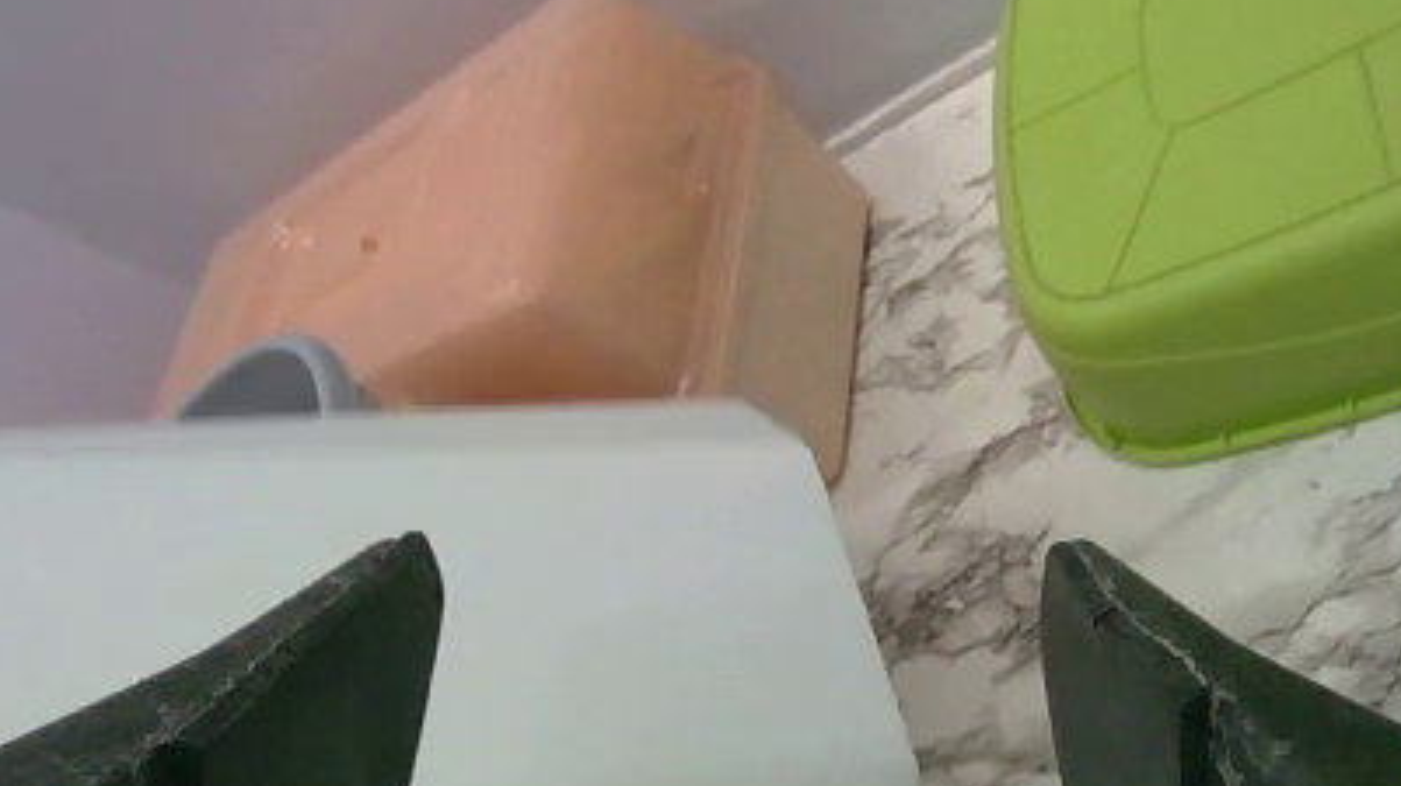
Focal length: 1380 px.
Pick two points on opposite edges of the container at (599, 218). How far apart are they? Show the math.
Actual size ≈ 33.4 cm
Edges: (299, 188), (862, 247)
Size in pixels = sqrt((862 - 299)^2 + (247 - 188)^2) = 566 px
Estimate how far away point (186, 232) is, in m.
0.913
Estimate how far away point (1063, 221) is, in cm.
54.5
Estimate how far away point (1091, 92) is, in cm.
56.5
